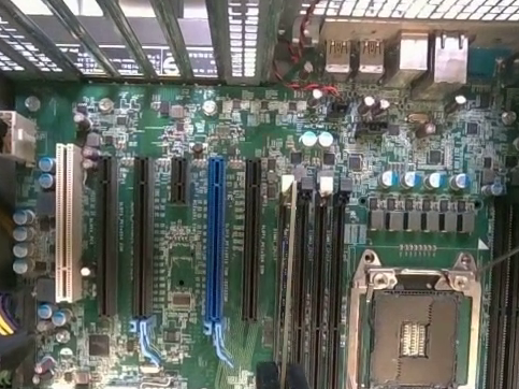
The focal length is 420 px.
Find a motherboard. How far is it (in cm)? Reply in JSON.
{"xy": [207, 232], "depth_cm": 23.6}
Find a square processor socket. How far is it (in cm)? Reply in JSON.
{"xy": [415, 322], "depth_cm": 24.2}
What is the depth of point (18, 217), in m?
0.228
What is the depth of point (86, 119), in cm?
22.9
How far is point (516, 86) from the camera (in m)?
0.235
